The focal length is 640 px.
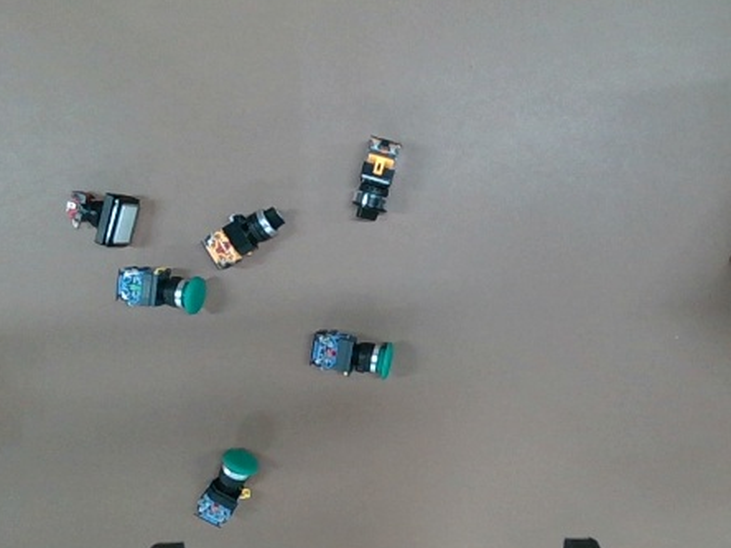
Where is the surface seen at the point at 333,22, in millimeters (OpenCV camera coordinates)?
(-29, -236, 619)

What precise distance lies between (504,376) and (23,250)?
0.504 meters

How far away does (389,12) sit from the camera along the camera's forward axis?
61.3 centimetres

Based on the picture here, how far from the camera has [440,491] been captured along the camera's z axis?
26.00 inches

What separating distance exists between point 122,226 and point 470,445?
0.410 m

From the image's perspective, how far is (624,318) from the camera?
0.621m

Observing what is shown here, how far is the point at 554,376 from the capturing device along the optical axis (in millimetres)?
635

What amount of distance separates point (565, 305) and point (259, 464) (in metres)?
0.361

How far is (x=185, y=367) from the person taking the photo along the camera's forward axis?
67.2 centimetres

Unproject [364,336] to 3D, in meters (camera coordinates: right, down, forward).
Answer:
(0.000, 0.064, 0.650)

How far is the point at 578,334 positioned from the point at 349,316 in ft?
0.763

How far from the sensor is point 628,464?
2.090 feet

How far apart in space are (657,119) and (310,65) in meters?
0.336

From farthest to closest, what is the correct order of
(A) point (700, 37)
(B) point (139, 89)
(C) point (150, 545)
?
(C) point (150, 545), (B) point (139, 89), (A) point (700, 37)

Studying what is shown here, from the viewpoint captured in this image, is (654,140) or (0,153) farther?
(0,153)

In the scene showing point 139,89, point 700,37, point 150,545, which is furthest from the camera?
point 150,545

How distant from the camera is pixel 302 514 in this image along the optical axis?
67.9 cm

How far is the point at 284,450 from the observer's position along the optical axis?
672 mm

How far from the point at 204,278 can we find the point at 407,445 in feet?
0.883

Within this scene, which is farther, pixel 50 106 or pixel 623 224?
pixel 50 106

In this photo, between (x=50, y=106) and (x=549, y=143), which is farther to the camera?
(x=50, y=106)

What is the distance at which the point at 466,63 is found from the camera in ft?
2.003

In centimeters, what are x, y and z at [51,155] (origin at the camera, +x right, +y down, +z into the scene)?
(-30.7, -11.5, 66.0)
